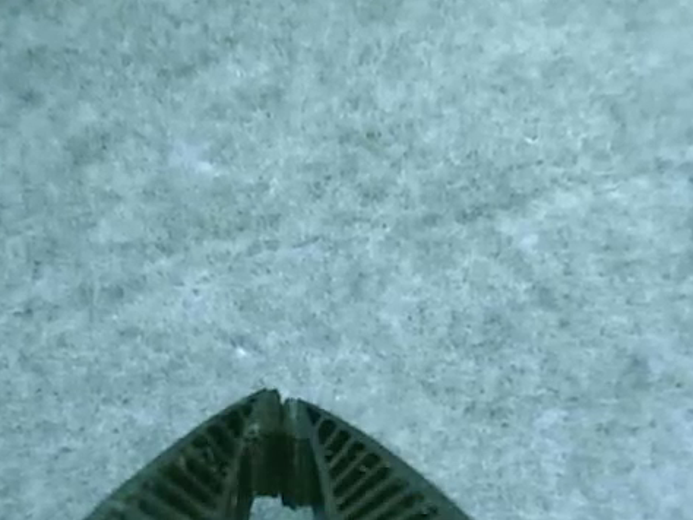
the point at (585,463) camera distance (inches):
5.1
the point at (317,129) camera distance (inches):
5.8
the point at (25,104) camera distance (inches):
6.0
